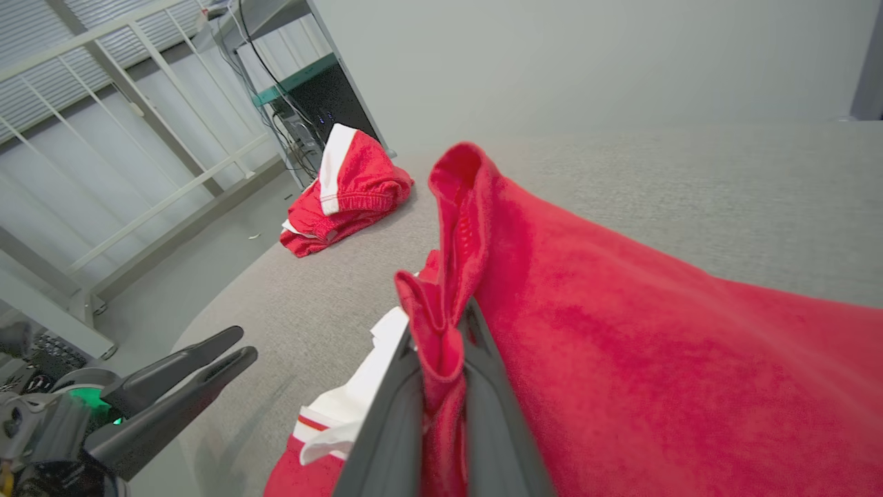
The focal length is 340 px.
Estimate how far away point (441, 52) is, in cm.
69.6
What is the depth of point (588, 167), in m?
0.319
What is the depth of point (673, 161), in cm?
27.5
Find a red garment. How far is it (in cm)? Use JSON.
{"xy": [360, 188], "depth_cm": 35.3}
